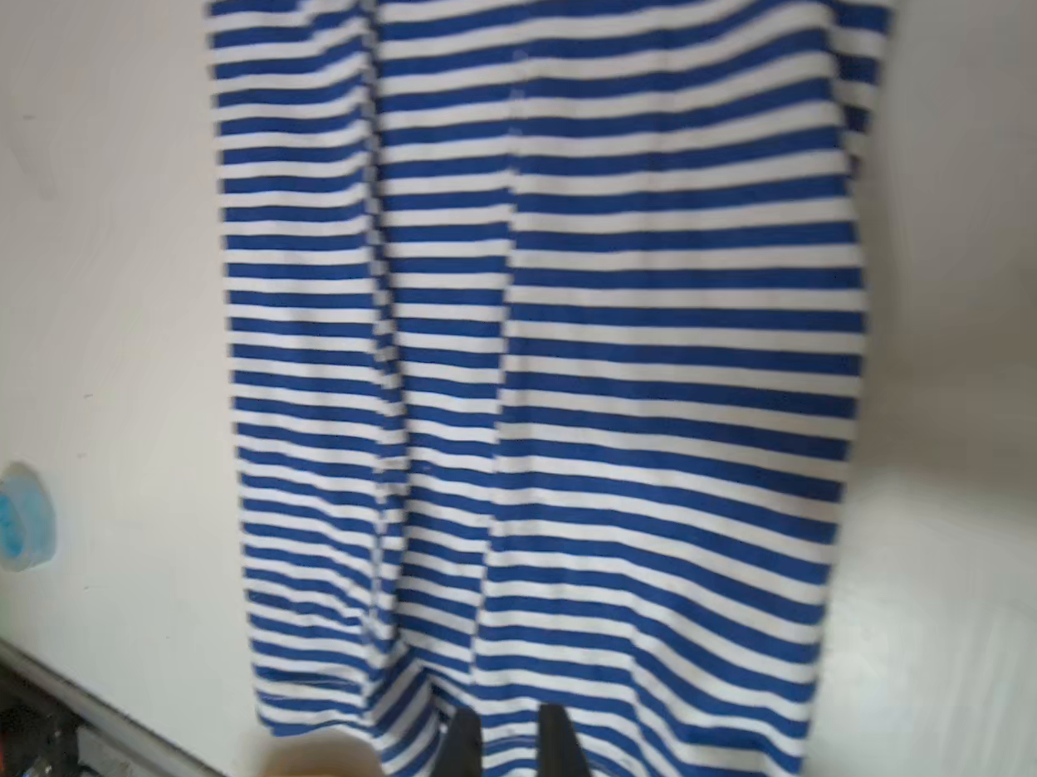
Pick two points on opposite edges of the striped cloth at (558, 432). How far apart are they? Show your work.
True span ~ 21.4 cm
Endpoints: (237, 432), (853, 432)
Span in the image = 853 - 237 = 616 px
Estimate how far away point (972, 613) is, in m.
0.138
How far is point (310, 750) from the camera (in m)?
0.247
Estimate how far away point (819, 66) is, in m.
0.130
